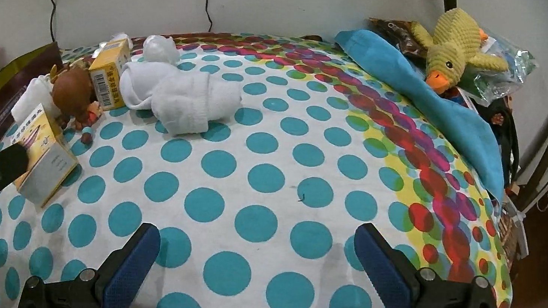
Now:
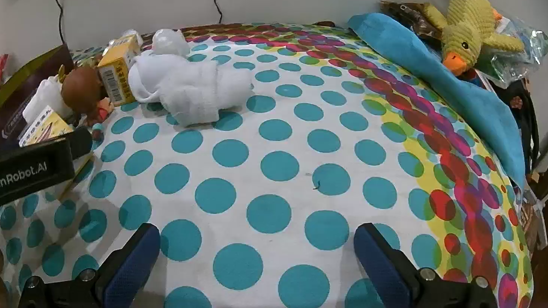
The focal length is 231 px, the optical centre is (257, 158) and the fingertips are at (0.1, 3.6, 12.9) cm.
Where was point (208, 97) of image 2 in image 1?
[199, 108]
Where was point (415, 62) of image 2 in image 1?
[399, 80]
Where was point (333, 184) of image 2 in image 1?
[317, 197]
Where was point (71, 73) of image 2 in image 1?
[63, 74]
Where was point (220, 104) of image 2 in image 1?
[210, 115]
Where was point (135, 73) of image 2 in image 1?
[127, 79]
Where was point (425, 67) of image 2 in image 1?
[408, 85]
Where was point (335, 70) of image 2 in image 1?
[321, 85]
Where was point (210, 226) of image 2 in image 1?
[199, 234]
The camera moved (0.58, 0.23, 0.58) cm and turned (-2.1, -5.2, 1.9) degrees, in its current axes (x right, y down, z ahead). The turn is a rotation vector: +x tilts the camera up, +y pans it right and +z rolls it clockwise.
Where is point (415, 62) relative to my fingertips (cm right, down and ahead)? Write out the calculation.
Same point in image 1: (399, 80)
Lens distortion: too large to triangulate
Estimated depth ≈ 22.0 cm
Right of the camera ≈ 19.7 cm
Down from the camera ≈ -11.9 cm
From the fingertips = (right, down, depth) − fingertips = (19.7, -11.9, 22.0) − (0.1, 3.6, 12.9) = (19.6, -15.5, 9.1) cm
Between the fingers? no
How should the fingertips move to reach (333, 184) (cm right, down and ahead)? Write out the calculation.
Same point in image 1: (317, 197)
Lens distortion: small
Without the rotation = (317, 197) rotated by (2.1, 5.2, -1.9) degrees = (341, 187)
Disparity in x = 341 − 333 = 8 px, too small to triangulate
Estimated depth ≈ 13.5 cm
Right of the camera ≈ 4.7 cm
Down from the camera ≈ 1.6 cm
From the fingertips = (right, down, depth) − fingertips = (4.7, 1.6, 13.5) − (0.1, 3.6, 12.9) = (4.6, -2.0, 0.6) cm
Between the fingers? no
